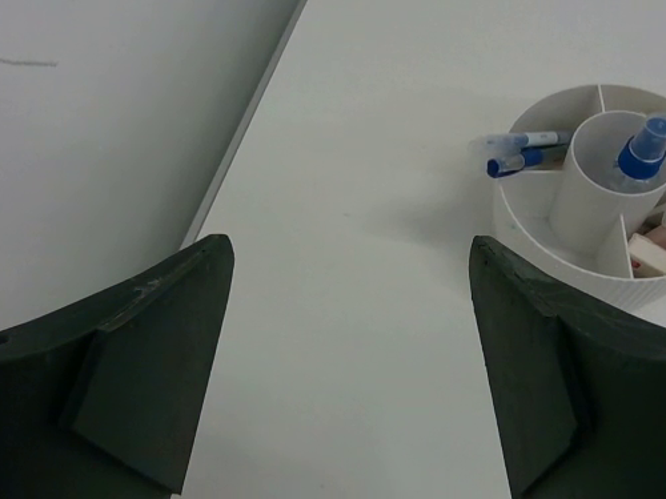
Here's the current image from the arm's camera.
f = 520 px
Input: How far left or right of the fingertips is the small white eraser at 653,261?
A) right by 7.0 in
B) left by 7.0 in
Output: A) right by 7.0 in
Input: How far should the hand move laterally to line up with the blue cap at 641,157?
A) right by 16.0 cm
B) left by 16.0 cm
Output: A) right by 16.0 cm
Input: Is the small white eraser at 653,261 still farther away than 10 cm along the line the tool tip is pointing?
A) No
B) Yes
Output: A) No
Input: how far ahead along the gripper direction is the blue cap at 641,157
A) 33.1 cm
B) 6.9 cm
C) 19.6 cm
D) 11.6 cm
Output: D) 11.6 cm
